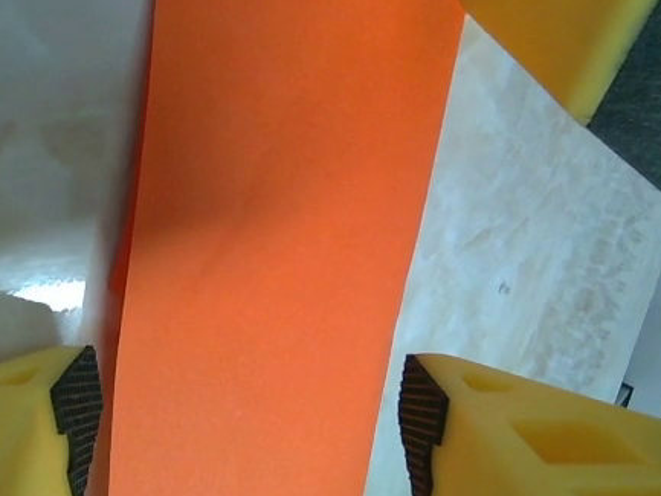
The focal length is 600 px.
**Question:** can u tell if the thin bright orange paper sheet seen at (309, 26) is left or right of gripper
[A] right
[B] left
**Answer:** A

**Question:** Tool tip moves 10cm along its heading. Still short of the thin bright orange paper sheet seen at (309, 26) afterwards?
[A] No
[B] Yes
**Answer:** A

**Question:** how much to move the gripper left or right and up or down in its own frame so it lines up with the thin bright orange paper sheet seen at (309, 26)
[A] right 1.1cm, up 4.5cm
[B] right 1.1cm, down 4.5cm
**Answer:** A

